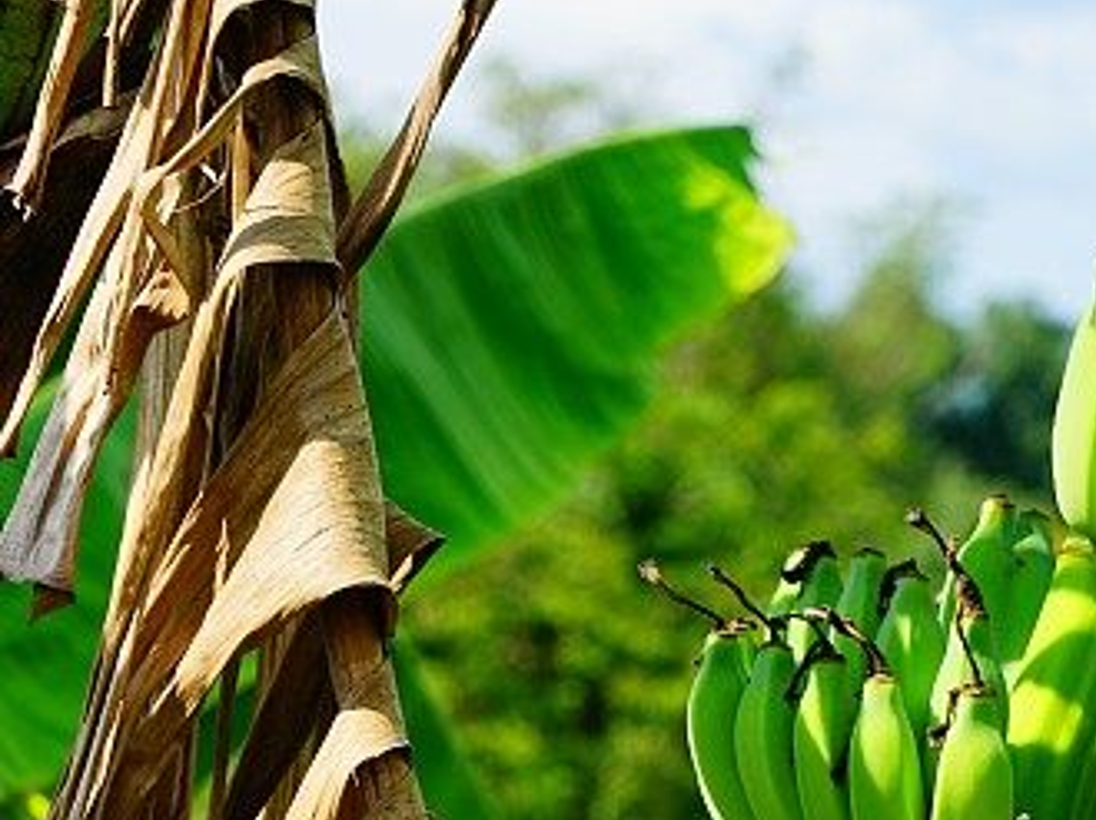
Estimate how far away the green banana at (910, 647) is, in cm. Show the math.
Opposite edges: (909, 562), (923, 731)
True size: about 7.8 cm
Apparent size = sqrt((923 - 909)^2 + (731 - 562)^2) = 170 px
Focal length: about 6230 px
Distance = focal length * true size / apparent size = 6230 * 7.8 / 170 = 285.8 cm
